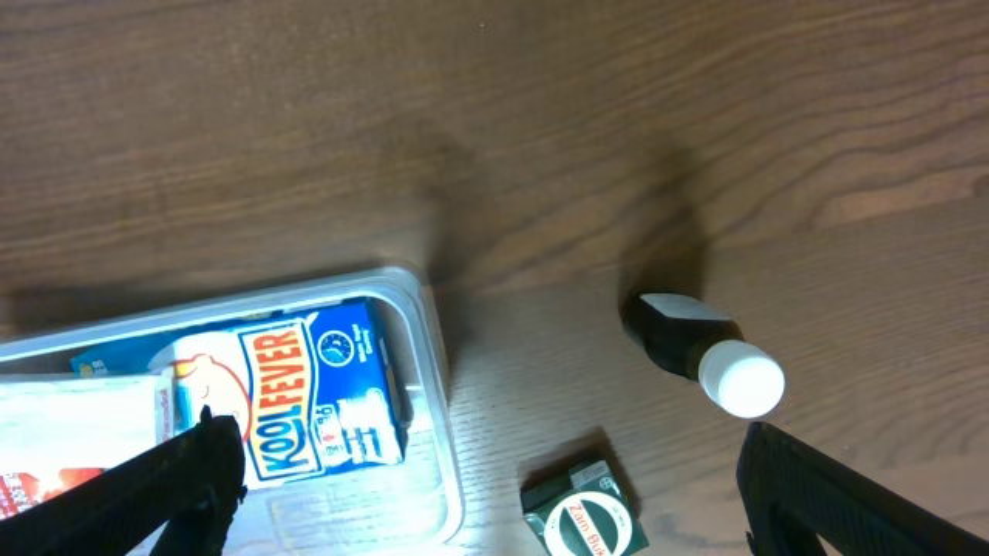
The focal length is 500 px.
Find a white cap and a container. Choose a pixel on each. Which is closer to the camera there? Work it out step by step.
White cap: at (739, 376), depth ≈ 21.1 cm
Container: at (382, 508), depth ≈ 34.3 cm
Compare the depths: 21.1 < 34.3
Closer to the camera: white cap
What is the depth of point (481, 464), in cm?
33.9
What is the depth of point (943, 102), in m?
0.300
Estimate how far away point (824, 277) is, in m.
0.319
